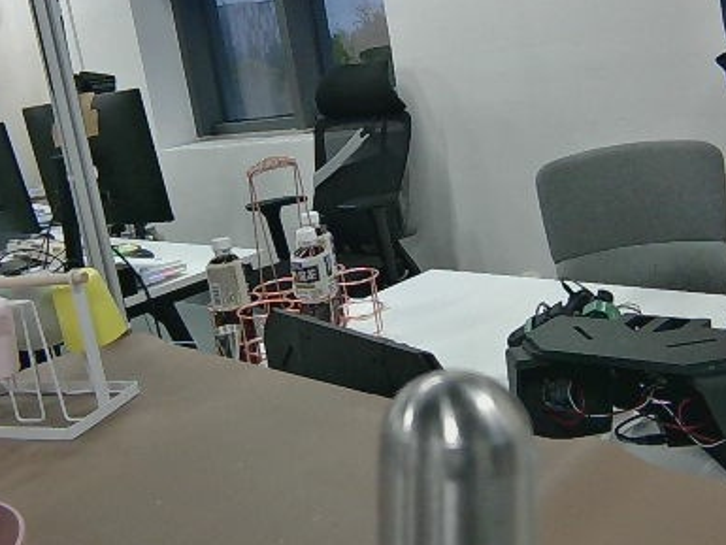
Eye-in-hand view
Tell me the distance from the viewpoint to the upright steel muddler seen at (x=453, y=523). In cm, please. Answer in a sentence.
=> From the viewpoint of this photo, the upright steel muddler seen at (x=453, y=523) is 11.0 cm away.
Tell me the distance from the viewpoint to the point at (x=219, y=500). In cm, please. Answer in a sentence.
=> From the viewpoint of this photo, the point at (x=219, y=500) is 79.5 cm away.
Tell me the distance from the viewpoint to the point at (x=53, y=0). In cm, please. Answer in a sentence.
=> From the viewpoint of this photo, the point at (x=53, y=0) is 121.2 cm away.
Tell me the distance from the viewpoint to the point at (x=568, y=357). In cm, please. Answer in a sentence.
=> From the viewpoint of this photo, the point at (x=568, y=357) is 93.0 cm away.
